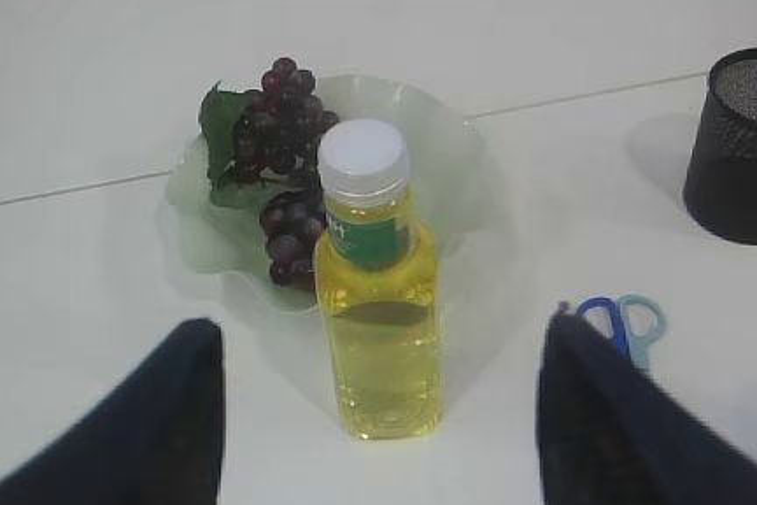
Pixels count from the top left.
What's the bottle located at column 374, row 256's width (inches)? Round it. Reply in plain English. The bottle located at column 374, row 256 is approximately 2 inches in width.
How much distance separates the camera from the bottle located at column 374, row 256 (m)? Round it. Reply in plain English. Along the camera's viewing axis, the bottle located at column 374, row 256 is 0.40 metres out.
